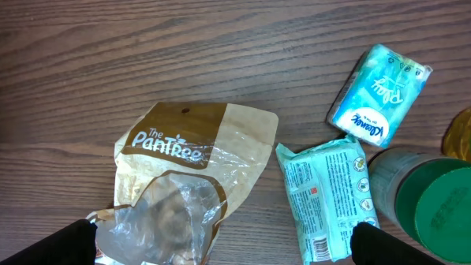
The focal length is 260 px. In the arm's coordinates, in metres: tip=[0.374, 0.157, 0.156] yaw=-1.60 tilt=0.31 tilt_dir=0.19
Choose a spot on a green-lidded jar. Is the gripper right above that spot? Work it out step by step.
Green-lidded jar: pixel (427, 186)
Where the gripper would land: (240, 166)
Gap right in the image ≈ 0.122 m
Gap up in the image ≈ -0.003 m
Image right, in the arm's axes = (cos(yaw), sin(yaw)) = (cos(-1.60), sin(-1.60)) = (-0.029, -1.000)
Image up, in the arm's axes = (-sin(yaw), cos(yaw)) = (1.000, -0.029)
Move = gap right × image right + gap up × image up = 0.122 × (-0.029, -1.000) + (-0.003) × (1.000, -0.029) = (-0.007, -0.122) m
New position = tip + move = (0.374, 0.157) + (-0.007, -0.122) = (0.367, 0.035) m
Distance to move = √((-0.007)² + (-0.122)²) = 0.122 m
Lined up (within 0.02 m)? 0.122 ≥ 0.02, so no
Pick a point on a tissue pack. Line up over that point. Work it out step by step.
Tissue pack: pixel (385, 83)
Where the gripper would land: (240, 166)
Gap right in the image ≈ 0.118 m
Gap up in the image ≈ 0.066 m
Image right, in the arm's axes = (cos(yaw), sin(yaw)) = (cos(-1.60), sin(-1.60)) = (-0.029, -1.000)
Image up, in the arm's axes = (-sin(yaw), cos(yaw)) = (1.000, -0.029)
Move = gap right × image right + gap up × image up = 0.118 × (-0.029, -1.000) + 0.066 × (1.000, -0.029) = (0.063, -0.120) m
New position = tip + move = (0.374, 0.157) + (0.063, -0.120) = (0.437, 0.037) m
Distance to move = √(0.063² + (-0.120)²) = 0.136 m
Lined up before the move (within 0.02 m)? 0.136 ≥ 0.02, so no
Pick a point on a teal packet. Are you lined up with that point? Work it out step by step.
Teal packet: pixel (323, 170)
Where the gripper would land: (240, 166)
Gap right in the image ≈ 0.072 m
Gap up in the image ≈ -0.007 m
Image right, in the arm's axes = (cos(yaw), sin(yaw)) = (cos(-1.60), sin(-1.60)) = (-0.029, -1.000)
Image up, in the arm's axes = (-sin(yaw), cos(yaw)) = (1.000, -0.029)
Move = gap right × image right + gap up × image up = 0.072 × (-0.029, -1.000) + (-0.007) × (1.000, -0.029) = (-0.009, -0.072) m
New position = tip + move = (0.374, 0.157) + (-0.009, -0.072) = (0.365, 0.085) m
Distance to move = √((-0.009)² + (-0.072)²) = 0.073 m
Lined up (within 0.02 m)? 0.073 ≥ 0.02, so no
